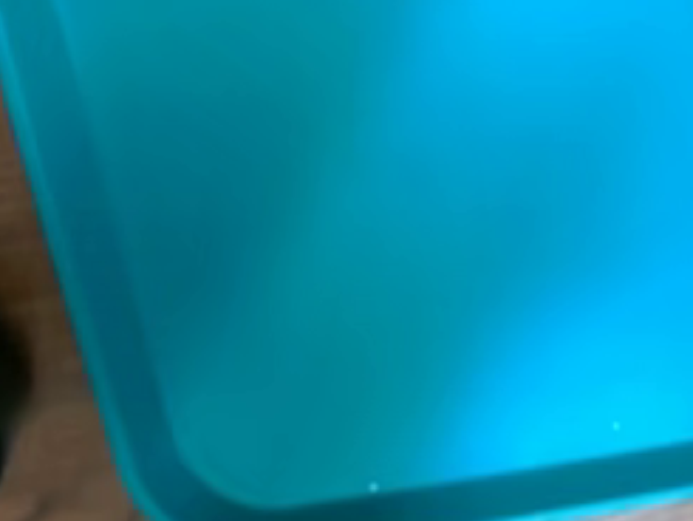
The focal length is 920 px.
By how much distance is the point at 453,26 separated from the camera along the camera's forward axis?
27.9cm

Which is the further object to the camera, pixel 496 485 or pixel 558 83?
pixel 496 485

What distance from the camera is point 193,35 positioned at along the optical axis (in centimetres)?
28.4

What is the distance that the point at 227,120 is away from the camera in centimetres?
29.0

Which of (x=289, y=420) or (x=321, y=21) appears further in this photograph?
(x=289, y=420)

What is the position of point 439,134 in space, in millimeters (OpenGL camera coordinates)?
(30, 38, -287)

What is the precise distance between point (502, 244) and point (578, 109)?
0.049 meters

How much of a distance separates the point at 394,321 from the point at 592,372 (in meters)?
0.070

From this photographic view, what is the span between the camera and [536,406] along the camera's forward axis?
311mm

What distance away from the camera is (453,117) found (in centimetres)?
28.6

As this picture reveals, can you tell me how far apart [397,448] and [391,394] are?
20 millimetres

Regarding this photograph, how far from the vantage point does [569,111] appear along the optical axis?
0.930 feet

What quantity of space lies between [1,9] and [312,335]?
0.124m

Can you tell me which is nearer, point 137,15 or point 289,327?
point 137,15

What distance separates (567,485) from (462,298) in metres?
0.077

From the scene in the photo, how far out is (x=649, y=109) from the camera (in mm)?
282

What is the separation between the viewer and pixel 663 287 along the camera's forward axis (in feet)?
0.976

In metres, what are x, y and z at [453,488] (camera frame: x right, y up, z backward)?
(0.038, -0.080, -0.317)

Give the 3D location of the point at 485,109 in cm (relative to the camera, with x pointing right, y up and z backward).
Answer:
(4.3, 4.6, -28.5)

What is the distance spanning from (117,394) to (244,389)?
3.8 centimetres

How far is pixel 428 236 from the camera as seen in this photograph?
0.971 feet
